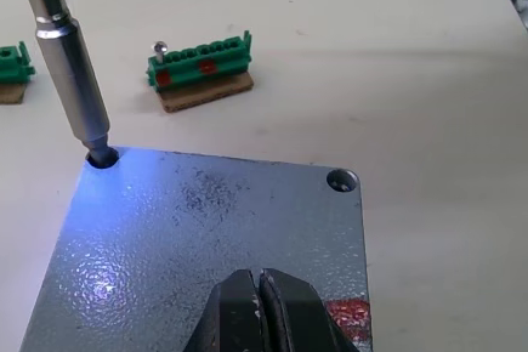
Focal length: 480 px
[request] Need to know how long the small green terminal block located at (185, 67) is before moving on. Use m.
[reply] About 0.046 m
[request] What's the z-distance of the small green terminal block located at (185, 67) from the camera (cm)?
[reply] About 20.5 cm
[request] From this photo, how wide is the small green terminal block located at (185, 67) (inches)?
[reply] About 0.6 in
